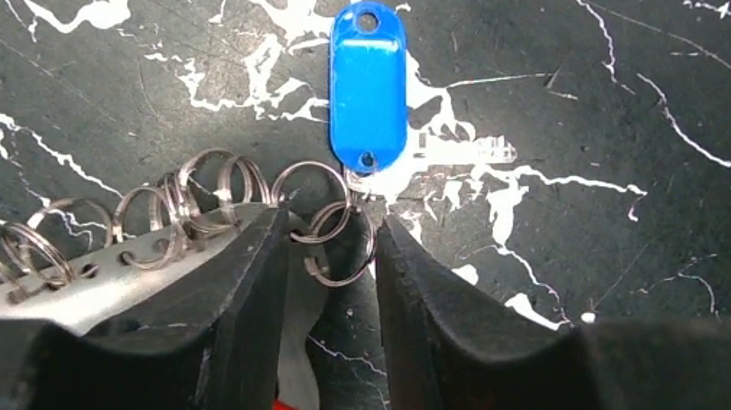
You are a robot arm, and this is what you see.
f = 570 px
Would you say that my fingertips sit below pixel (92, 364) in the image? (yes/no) No.
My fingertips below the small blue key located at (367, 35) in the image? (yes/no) Yes.
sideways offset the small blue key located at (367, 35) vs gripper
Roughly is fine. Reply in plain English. Compared with the fingertips, the small blue key located at (367, 35) sits off to the side by 1 centimeter right.
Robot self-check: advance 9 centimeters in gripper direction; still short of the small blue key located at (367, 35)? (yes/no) No.
